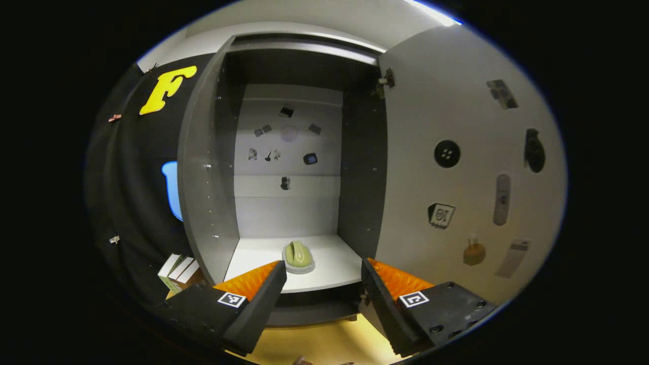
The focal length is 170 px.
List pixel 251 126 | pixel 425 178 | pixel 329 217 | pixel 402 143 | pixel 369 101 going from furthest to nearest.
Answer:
pixel 329 217, pixel 251 126, pixel 369 101, pixel 402 143, pixel 425 178

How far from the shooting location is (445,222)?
164 millimetres

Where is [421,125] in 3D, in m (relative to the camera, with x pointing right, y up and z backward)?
(0.151, 0.105, -0.200)

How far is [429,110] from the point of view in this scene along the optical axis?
0.178m

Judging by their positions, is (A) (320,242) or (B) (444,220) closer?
(B) (444,220)

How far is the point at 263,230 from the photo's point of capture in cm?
50.8

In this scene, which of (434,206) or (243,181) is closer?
(434,206)

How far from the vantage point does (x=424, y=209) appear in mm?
203

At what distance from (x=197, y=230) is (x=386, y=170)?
366 millimetres

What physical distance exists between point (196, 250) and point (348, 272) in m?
0.329

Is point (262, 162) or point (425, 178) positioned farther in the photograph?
point (262, 162)

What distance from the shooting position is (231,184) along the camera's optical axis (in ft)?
1.453

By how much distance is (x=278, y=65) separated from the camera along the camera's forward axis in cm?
31.6

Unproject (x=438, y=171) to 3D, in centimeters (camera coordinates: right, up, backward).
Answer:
(15.7, 2.1, -17.9)

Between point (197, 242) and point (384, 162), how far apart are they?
38.1 centimetres

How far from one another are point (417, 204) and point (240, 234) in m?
0.532

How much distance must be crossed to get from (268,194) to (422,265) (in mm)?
467

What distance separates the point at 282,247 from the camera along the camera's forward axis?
0.461 meters

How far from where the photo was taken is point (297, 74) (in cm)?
38.5

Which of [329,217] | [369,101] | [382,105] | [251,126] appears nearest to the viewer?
[382,105]

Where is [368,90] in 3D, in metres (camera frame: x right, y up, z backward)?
(0.119, 0.283, -0.348)

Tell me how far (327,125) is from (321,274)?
0.515 m

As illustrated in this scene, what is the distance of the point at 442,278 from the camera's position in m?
0.143
